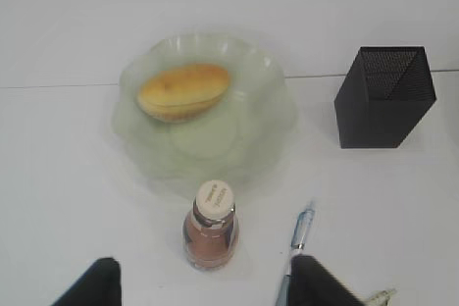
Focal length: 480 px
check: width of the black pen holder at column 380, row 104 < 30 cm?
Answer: Yes
